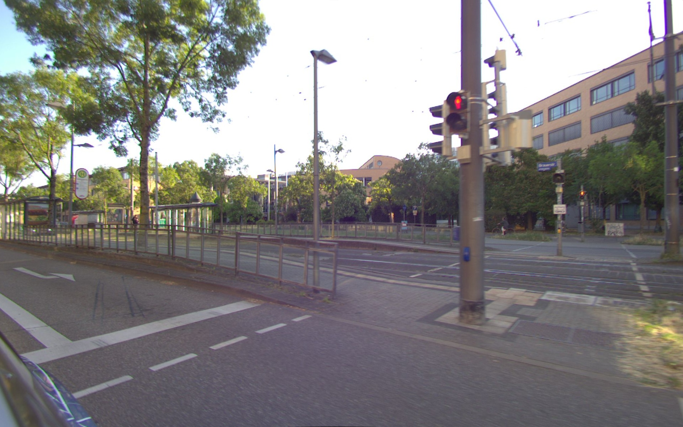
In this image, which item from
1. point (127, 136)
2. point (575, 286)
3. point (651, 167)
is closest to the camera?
point (575, 286)

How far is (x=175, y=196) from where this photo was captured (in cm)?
5556

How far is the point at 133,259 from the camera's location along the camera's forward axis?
35.4 ft

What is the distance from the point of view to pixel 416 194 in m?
33.5

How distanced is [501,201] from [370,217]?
645 inches

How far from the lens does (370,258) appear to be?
43.8ft

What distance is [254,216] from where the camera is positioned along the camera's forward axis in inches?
2482

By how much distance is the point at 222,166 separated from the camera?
2766 cm

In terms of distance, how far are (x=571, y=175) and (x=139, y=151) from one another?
35695 mm

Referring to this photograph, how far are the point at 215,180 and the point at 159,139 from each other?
1533 centimetres

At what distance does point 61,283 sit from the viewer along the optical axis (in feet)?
28.7

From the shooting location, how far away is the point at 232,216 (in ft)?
222

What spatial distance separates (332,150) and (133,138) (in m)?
10.3

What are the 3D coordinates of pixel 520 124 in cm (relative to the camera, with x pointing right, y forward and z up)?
(245, 471, 113)

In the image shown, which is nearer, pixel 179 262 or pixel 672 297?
pixel 672 297

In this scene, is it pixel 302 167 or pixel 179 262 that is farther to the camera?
pixel 302 167

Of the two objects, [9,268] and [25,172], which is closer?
[9,268]

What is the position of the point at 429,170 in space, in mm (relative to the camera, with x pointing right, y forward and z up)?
(7737, 29479, 3363)

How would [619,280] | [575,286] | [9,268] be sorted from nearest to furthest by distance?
[575,286] → [619,280] → [9,268]

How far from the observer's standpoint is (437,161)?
3053 centimetres

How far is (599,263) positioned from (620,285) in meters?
4.49

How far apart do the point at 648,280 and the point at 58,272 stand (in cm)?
1562

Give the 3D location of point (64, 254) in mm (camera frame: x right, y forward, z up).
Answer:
(-11414, 14921, -1748)
